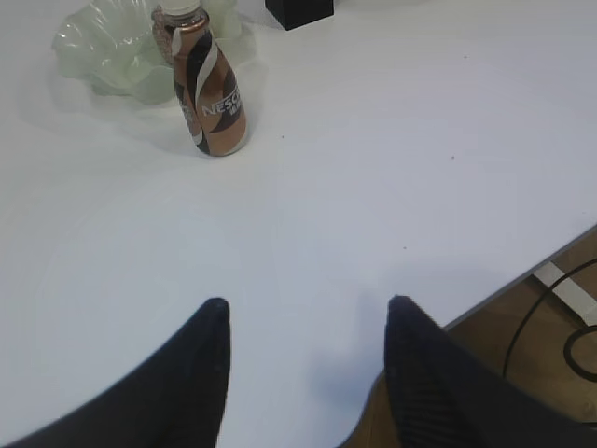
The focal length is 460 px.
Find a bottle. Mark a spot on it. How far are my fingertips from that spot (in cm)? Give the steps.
Where the fingertips would meet: at (307, 329), depth ≈ 12.0 cm
Bottle: at (206, 88), depth ≈ 40.8 cm
Forward = object depth - fingertip depth = 40.8 - 12.0 = 28.8 cm
Right of the fingertips ≈ -8.4 cm
Down from the fingertips ≈ -13.8 cm
Total distance = sqrt(forward^2 + right^2 + down^2) = sqrt(28.8^2 + (-8.4)^2 + (-13.8)^2) = 33.0 cm
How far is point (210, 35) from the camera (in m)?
0.389
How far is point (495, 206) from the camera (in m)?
0.411
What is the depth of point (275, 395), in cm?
32.9
